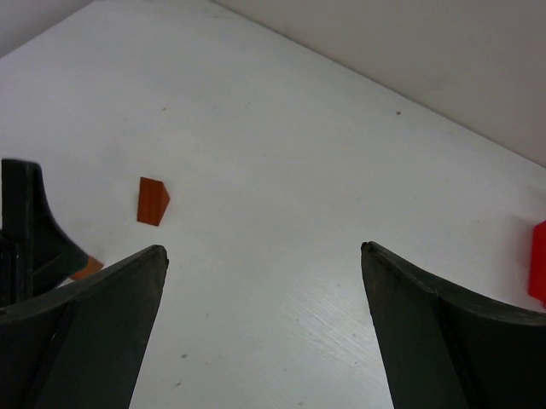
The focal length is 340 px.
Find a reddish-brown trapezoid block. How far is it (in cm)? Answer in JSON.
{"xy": [154, 198], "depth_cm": 40.2}
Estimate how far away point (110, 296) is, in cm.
10.0
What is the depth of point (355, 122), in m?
0.506
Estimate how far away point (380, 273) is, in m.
0.122
